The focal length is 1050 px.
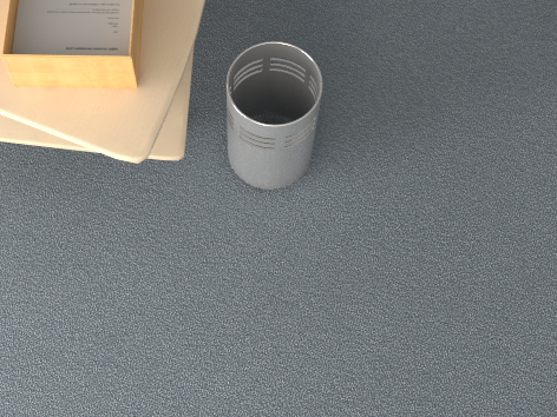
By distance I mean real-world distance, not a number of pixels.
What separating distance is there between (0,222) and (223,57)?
2.33ft

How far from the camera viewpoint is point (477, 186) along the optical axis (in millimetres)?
2601

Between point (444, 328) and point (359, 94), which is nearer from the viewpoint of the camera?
point (444, 328)

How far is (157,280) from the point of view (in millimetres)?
2484

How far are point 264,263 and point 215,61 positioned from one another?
557 mm

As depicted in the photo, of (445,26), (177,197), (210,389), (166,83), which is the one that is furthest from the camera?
(445,26)

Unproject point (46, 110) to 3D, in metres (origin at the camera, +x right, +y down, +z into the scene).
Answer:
(-0.41, -0.17, 1.83)

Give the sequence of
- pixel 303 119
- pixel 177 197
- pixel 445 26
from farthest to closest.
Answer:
pixel 445 26
pixel 177 197
pixel 303 119

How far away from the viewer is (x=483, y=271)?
8.29ft

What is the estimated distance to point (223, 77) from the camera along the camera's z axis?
106 inches

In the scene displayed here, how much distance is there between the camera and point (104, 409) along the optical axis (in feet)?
7.79

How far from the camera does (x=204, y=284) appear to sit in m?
2.49

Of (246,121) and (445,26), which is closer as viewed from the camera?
(246,121)

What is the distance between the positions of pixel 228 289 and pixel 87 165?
0.47 m

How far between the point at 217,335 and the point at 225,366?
75 millimetres

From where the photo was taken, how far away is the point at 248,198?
2565 millimetres

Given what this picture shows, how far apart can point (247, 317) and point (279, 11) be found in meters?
0.83

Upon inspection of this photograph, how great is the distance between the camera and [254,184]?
256cm

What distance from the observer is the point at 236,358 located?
2.43 meters

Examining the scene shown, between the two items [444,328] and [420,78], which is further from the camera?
[420,78]

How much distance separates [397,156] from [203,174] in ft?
1.57

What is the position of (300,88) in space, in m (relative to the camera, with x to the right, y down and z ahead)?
(0.05, -0.28, 2.46)

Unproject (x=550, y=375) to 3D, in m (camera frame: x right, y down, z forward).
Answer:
(0.60, 0.37, 2.45)
